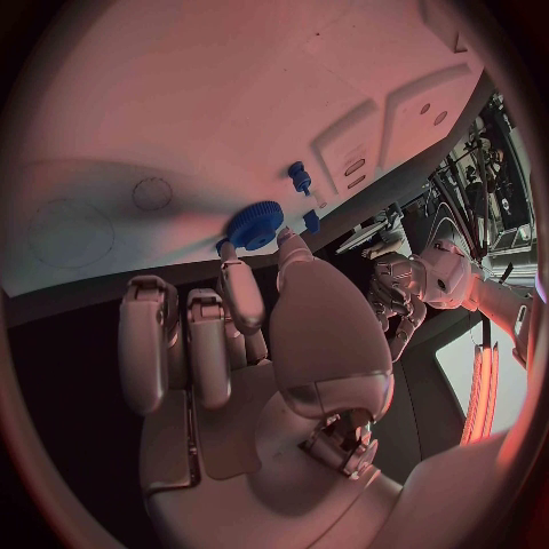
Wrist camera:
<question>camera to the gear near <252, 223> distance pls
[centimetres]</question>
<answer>13.6 cm</answer>
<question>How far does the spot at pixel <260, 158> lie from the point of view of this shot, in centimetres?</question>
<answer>8.7 cm</answer>
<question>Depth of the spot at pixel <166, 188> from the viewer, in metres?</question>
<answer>0.070 m</answer>
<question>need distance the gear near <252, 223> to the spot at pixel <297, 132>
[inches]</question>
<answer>2.9 in</answer>
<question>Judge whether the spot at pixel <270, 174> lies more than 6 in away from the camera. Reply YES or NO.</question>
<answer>NO</answer>
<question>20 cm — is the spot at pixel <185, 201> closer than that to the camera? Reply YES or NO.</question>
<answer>YES</answer>
